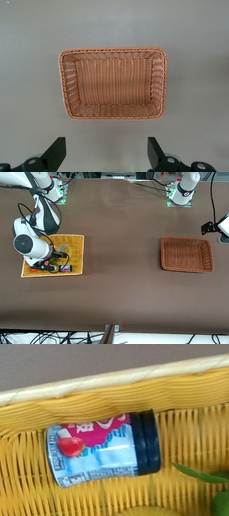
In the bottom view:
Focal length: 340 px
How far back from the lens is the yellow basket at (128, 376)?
21 cm
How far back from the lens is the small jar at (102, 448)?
24 cm
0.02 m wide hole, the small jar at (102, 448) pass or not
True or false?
False
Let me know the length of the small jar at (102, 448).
8 cm
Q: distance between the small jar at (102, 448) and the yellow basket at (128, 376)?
5 cm
